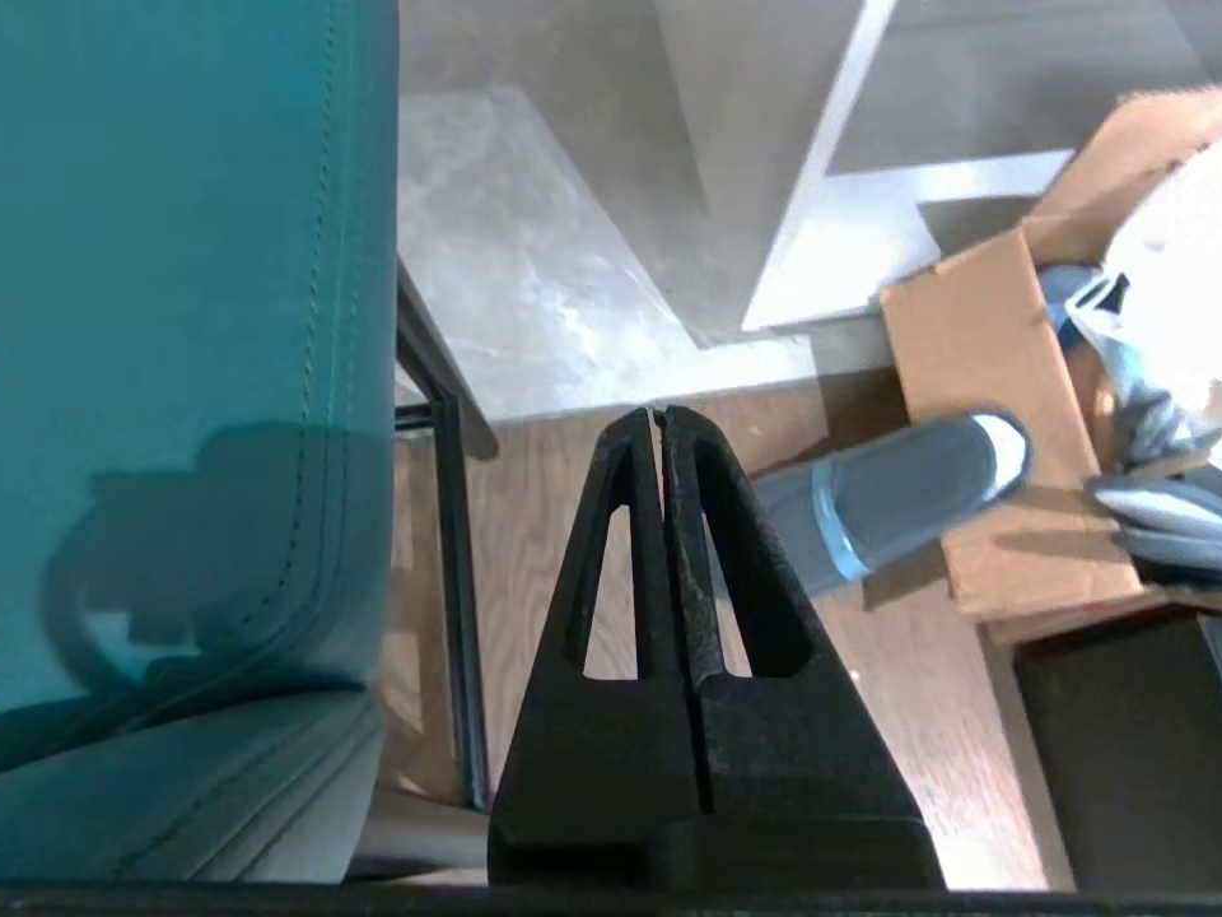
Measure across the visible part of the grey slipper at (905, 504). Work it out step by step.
Real size ~ 9.0 cm
Edges: (881, 437), (921, 547)
Size in pixels = sqrt((921 - 881)**2 + (547 - 437)**2) = 117 px
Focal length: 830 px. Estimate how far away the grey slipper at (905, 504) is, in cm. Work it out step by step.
Depth = focal length * real size / size in pixels = 830 * 9.0 / 117 = 63.8 cm
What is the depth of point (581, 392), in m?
0.83
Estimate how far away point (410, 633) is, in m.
0.75
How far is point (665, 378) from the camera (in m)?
0.84
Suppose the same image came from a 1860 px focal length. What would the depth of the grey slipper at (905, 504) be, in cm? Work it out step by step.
Depth = focal length * real size / size in pixels = 1860 * 9.0 / 117 = 143.1 cm
